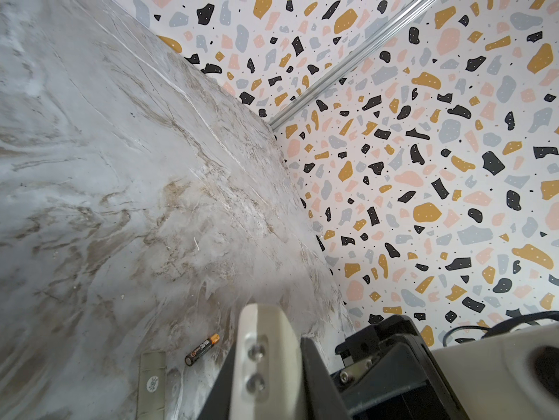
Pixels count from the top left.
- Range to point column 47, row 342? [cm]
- The z-distance from the camera to point column 47, row 342 is 15.0 cm.
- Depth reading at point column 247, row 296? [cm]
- From the look of it, point column 247, row 296 is 34.4 cm from the camera.
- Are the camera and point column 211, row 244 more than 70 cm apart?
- nope
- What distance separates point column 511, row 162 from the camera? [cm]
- The z-distance from the camera to point column 511, row 162 is 62.2 cm.
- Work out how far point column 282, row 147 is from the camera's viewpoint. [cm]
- Along the camera's viewing axis, point column 282, row 147 is 87.9 cm out.
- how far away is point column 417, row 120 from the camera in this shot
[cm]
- The distance from the camera to point column 417, row 120 is 70.9 cm.
